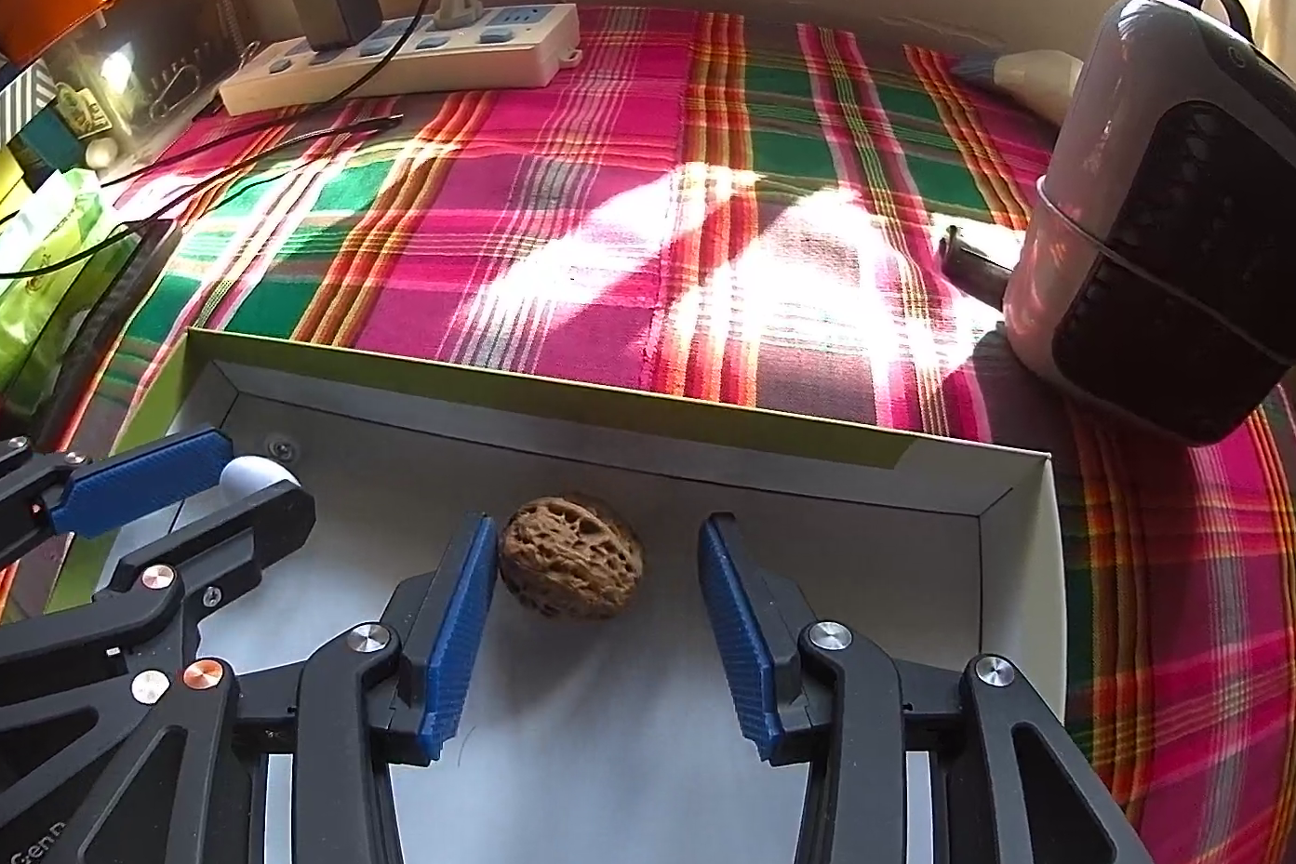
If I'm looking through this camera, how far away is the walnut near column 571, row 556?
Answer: 11.0 centimetres
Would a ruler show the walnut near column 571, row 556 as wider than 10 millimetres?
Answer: yes
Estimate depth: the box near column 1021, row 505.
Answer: 10.7 centimetres
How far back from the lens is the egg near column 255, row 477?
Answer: 12.8 centimetres
